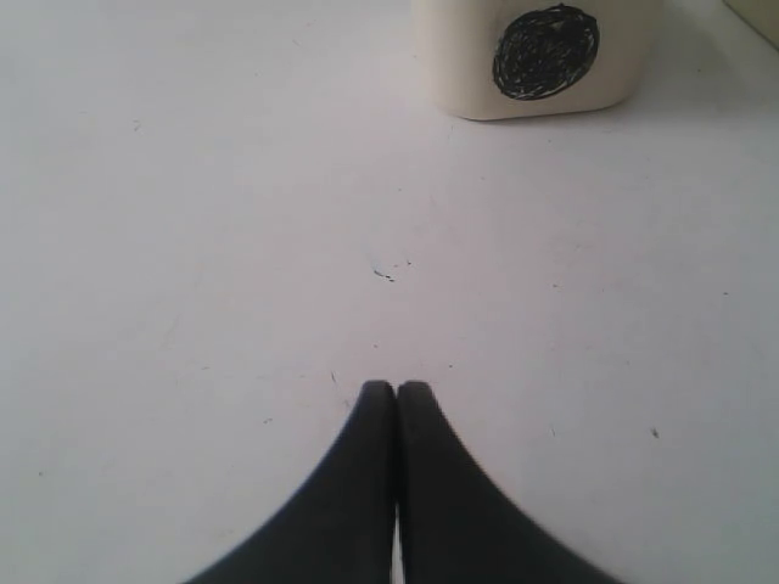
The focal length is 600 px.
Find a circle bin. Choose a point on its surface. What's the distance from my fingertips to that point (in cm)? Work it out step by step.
Where the fingertips would meet: pixel (395, 424), depth ≈ 12.0 cm
Circle bin: pixel (536, 61), depth ≈ 38.2 cm
Forward = object depth − fingertip depth = 38.2 − 12.0 = 26.2 cm
Right of the fingertips ≈ 9.3 cm
Down from the fingertips ≈ -16.1 cm
Straight-line distance = √(forward² + right² + down²) = √(26.2² + 9.3² + (-16.1)²) = 32.1 cm
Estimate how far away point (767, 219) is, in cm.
33.7
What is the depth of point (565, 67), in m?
0.387
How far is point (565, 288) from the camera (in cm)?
30.6
